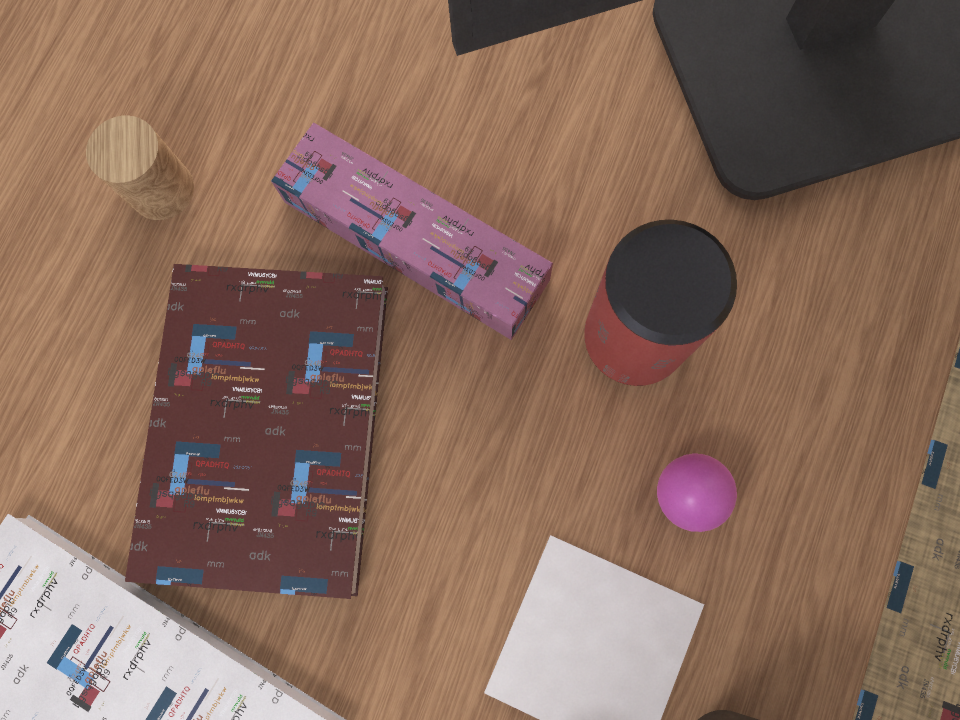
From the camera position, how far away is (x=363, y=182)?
526 mm

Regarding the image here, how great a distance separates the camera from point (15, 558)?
19.55 inches

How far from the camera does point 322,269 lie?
0.554 metres

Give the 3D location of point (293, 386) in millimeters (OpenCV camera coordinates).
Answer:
(-114, 16, 513)

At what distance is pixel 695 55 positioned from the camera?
22.35 inches

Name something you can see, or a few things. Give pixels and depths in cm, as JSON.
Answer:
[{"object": "box", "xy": [413, 230], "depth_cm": 51.9}, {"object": "ball", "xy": [696, 492], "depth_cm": 47.2}]

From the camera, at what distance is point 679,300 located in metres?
0.416

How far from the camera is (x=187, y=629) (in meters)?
0.492

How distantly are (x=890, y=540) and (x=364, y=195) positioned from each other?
38.5cm

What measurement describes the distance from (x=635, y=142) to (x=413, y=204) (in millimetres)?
161

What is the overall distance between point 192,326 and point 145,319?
49mm

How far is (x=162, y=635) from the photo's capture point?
19.10 inches

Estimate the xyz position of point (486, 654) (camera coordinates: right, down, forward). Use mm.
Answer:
(4, 176, 500)

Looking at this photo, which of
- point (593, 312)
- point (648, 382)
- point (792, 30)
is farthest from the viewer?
point (792, 30)

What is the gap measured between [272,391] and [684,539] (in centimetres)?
26.7

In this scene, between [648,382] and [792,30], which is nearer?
[648,382]

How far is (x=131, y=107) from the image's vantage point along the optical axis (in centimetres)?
58.2
